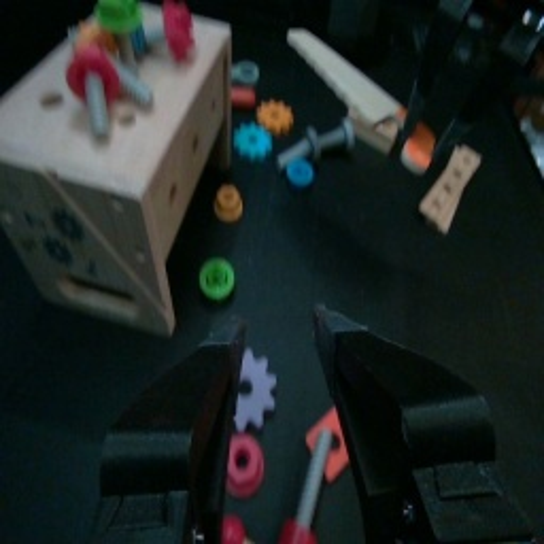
Operator: does point (124, 451) sit further than 200 millimetres away from the lens
Robot: no
Operator: does point (166, 479) sit further than 100 millimetres away from the lens
Robot: no
Operator: does point (115, 464) sit further than 30 millimetres away from the lens
Robot: yes
Operator: does point (171, 470) sit further than 30 millimetres away from the lens
Robot: yes
Operator: does point (464, 415) sit further than 100 millimetres away from the lens
Robot: no
